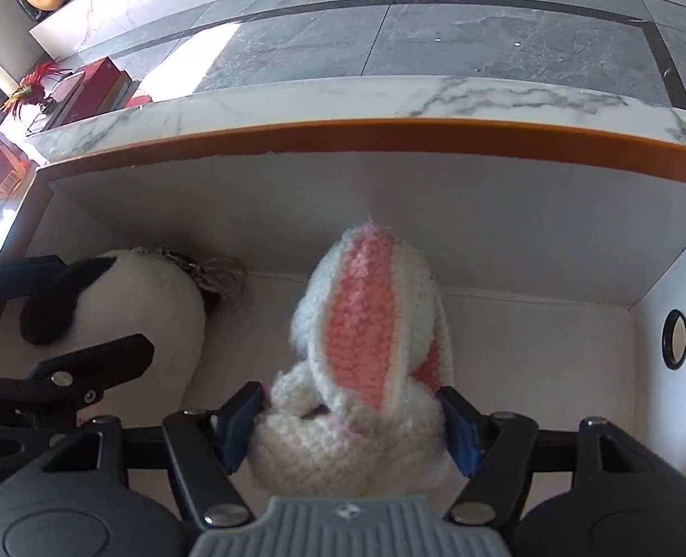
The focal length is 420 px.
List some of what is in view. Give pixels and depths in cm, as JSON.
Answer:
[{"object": "crocheted bunny", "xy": [364, 365], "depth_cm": 11.0}]

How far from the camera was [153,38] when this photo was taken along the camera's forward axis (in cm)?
135.5

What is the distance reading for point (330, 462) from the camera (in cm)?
9.9

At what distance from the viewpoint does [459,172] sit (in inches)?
4.45

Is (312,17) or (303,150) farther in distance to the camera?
(312,17)

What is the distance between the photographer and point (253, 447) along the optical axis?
0.105 metres

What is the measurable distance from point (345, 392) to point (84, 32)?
2302mm

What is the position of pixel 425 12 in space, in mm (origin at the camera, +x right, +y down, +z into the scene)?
(213, -713, 942)

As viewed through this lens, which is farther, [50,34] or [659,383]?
[50,34]

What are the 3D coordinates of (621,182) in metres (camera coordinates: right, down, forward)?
(0.076, -0.027, 0.095)

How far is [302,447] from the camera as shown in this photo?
10.2 cm

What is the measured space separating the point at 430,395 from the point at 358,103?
226 millimetres

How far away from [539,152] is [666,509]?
0.088 meters

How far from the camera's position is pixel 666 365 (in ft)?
0.389

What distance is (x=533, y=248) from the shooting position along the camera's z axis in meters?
0.138

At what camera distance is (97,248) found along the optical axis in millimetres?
207

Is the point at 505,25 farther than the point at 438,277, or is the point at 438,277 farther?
the point at 505,25

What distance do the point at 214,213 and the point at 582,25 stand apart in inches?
43.29
